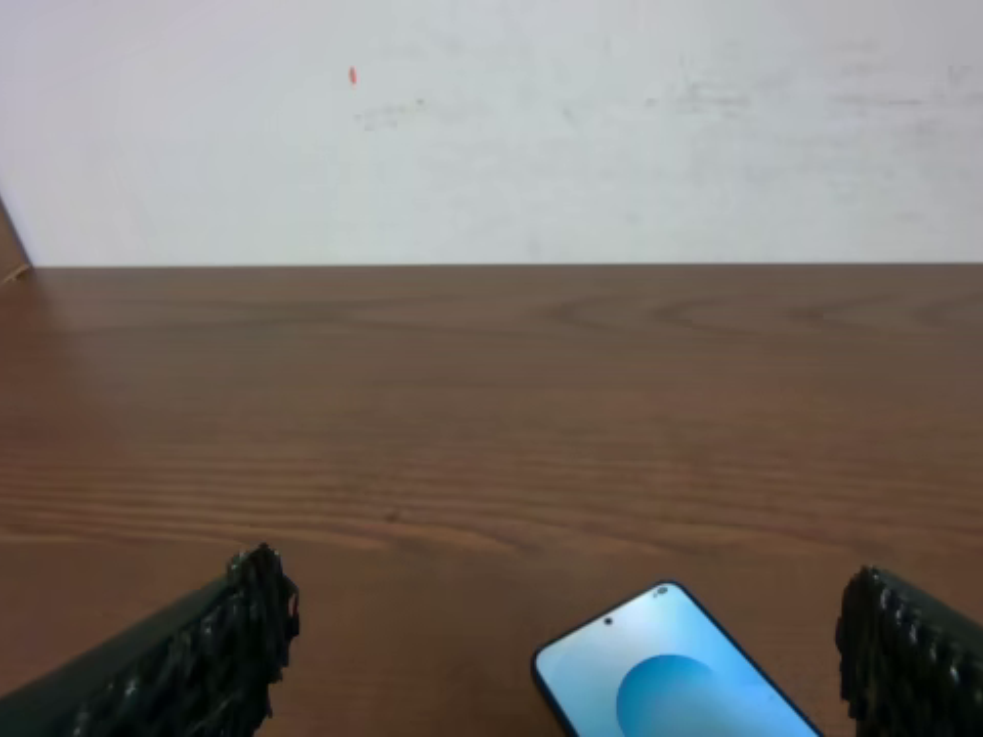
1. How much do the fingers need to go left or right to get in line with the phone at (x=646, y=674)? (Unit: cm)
3.1 right
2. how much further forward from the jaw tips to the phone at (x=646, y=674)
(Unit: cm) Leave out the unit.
10.5
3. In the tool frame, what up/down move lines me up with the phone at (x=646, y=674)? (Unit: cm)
14.4 down
